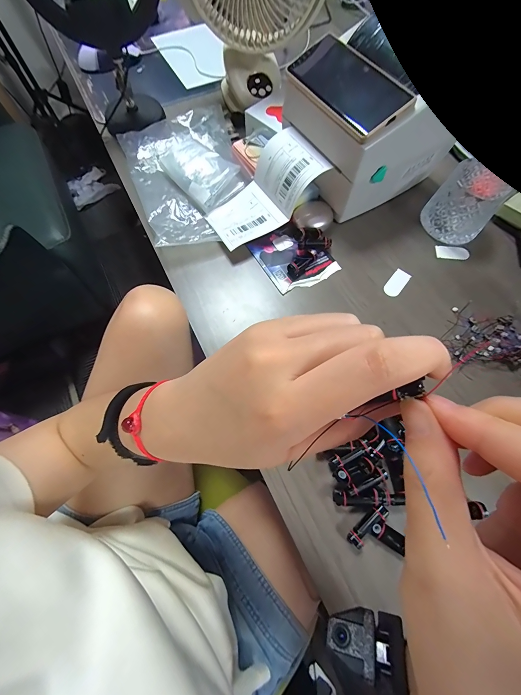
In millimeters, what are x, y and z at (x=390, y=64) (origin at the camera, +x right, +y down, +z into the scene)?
(158, -345, 353)

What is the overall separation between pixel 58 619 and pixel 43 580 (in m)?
0.025

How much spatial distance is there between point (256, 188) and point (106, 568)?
0.500 metres

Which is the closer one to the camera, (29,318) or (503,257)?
(503,257)

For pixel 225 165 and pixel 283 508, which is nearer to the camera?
pixel 283 508

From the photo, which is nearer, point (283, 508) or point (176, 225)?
point (283, 508)

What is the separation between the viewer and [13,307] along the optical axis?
862 millimetres

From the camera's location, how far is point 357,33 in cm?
36.9

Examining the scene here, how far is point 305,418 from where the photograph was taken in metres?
0.104

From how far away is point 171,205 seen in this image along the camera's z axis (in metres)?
0.464

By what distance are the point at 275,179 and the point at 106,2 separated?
12.73 inches

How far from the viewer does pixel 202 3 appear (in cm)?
42.8

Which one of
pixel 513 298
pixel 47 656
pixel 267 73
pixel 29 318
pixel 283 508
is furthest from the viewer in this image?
pixel 29 318

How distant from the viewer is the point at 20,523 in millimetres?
202

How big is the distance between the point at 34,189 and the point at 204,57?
68.8cm

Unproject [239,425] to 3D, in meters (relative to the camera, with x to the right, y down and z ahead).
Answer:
(-0.008, 0.032, 0.118)

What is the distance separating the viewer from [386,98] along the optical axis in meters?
0.340

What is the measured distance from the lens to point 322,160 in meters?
0.396

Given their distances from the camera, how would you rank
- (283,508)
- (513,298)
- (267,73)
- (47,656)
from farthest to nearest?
(267,73)
(513,298)
(283,508)
(47,656)

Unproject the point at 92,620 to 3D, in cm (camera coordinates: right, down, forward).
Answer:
(-11.0, 17.9, 18.9)

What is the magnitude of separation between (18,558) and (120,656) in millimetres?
90

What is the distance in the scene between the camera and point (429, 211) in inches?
17.40

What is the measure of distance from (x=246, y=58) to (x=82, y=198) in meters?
1.275
